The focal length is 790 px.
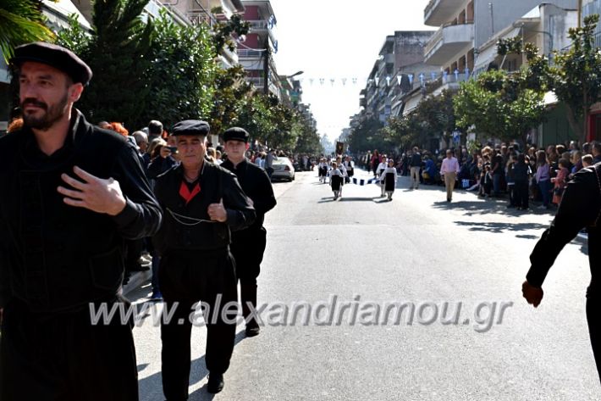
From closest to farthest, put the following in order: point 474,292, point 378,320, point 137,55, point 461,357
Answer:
1. point 461,357
2. point 378,320
3. point 474,292
4. point 137,55

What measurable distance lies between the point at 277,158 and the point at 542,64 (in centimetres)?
2055

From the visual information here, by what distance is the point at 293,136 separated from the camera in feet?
254

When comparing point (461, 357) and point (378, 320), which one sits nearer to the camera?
point (461, 357)

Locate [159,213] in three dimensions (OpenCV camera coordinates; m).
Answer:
(-0.55, 0.05, 3.06)

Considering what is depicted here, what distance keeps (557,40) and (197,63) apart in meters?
25.8

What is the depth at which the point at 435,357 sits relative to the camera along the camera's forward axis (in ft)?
18.8

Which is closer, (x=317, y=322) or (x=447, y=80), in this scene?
(x=317, y=322)

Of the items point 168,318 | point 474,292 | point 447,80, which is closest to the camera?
point 168,318

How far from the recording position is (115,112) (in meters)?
15.2

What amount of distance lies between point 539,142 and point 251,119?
17222 mm

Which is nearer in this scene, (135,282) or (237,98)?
(135,282)

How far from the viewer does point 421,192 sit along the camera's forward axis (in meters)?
30.5

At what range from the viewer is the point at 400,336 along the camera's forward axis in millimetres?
6391

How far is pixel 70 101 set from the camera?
9.51 ft

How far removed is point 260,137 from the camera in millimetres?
53438

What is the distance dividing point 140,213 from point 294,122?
2995 inches

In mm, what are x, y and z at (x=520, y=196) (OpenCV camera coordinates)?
(5846, -113, 20891)

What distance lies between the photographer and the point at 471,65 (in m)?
58.5

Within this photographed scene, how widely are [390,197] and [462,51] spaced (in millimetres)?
39775

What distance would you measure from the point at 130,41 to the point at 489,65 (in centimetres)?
3367

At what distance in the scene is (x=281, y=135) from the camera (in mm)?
70250

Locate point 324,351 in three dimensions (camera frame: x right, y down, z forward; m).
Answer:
(0.18, 1.14, 5.95)
